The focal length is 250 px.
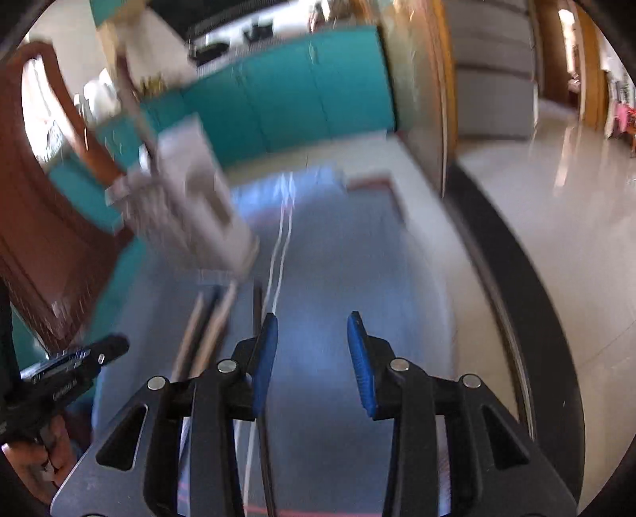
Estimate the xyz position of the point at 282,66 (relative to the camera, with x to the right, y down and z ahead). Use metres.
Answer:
(-0.186, -1.117, 1.093)

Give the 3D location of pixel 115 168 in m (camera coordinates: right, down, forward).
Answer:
(-0.342, -0.156, 0.294)

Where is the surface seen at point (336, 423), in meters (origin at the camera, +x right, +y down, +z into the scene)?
(0.015, 0.117, 0.145)

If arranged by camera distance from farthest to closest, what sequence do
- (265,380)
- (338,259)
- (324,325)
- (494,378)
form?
(494,378) > (338,259) > (324,325) > (265,380)

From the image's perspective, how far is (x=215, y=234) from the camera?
0.761 ft

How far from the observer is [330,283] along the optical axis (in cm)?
22.8

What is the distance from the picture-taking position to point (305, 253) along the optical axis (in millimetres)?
262

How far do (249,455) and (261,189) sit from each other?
1.116 feet

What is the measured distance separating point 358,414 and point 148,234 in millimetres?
282

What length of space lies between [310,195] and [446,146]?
726mm

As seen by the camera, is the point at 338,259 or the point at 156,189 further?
the point at 338,259

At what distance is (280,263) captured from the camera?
0.887ft

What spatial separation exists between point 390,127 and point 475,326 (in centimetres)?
130.8

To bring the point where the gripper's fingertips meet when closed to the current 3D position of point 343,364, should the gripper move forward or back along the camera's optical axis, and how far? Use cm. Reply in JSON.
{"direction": "forward", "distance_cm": 4.6}

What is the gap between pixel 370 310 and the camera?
198 mm

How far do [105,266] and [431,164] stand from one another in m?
1.130

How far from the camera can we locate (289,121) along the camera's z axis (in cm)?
136.3

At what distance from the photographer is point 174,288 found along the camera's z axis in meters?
0.306

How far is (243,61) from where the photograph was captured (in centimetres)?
105.0

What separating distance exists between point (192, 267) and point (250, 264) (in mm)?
74

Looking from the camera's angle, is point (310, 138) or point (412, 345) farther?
point (310, 138)

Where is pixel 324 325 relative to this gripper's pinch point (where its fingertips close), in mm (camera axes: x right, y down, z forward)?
(7, 20, 75)

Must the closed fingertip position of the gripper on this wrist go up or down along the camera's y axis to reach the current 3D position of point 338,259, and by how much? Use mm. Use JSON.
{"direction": "up", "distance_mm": 36}

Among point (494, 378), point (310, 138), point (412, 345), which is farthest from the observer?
point (310, 138)

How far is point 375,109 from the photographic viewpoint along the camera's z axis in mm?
1281

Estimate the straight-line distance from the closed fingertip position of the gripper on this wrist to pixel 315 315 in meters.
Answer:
0.085

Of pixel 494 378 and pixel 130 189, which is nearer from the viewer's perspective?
pixel 130 189
